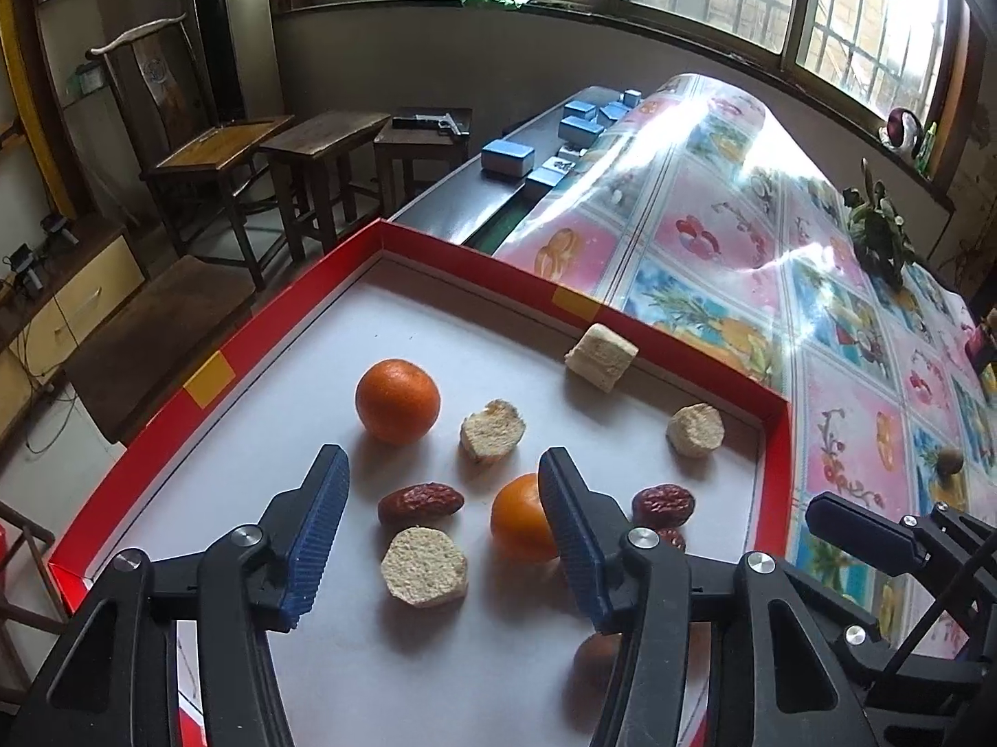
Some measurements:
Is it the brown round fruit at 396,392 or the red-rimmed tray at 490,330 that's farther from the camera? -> The red-rimmed tray.
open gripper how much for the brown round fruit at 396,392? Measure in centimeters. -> 3.3 centimeters.
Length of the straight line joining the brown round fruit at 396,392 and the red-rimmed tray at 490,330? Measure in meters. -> 0.081 meters.
